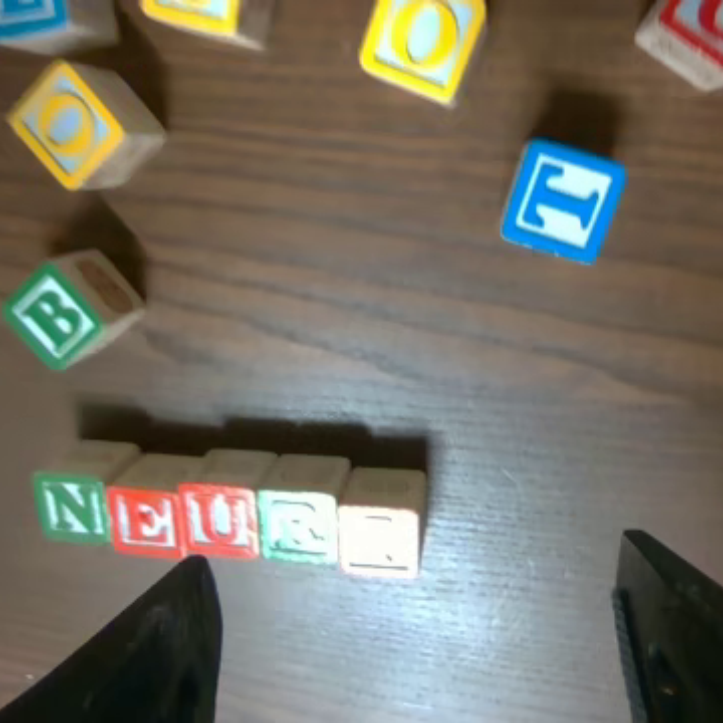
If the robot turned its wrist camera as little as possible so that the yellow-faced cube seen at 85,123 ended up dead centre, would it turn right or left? Left.
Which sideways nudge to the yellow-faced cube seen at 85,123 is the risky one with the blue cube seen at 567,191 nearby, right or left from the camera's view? Right.
